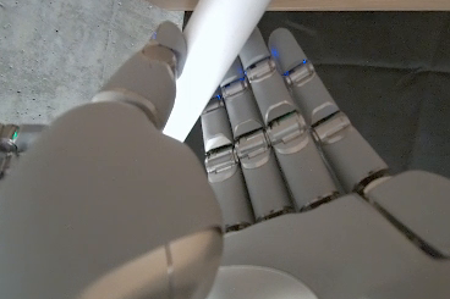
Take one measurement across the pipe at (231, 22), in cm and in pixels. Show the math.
Actual size ≈ 2.3 cm
Edges: (199, 2), (249, 33)
Size in the image = √((249 - 199)² + (33 - 2)²) = 59 px
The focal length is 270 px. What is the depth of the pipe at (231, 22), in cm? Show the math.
Distance from the camera = focal length × actual size / size in the image = 270 × 2.3 / 59 = 10.5 cm
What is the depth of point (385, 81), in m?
0.445
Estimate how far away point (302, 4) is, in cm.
50.6
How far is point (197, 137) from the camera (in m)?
0.791
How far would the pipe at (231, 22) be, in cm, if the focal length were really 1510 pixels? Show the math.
Distance from the camera = focal length × actual size / size in the image = 1510 × 2.3 / 59 = 58.9 cm
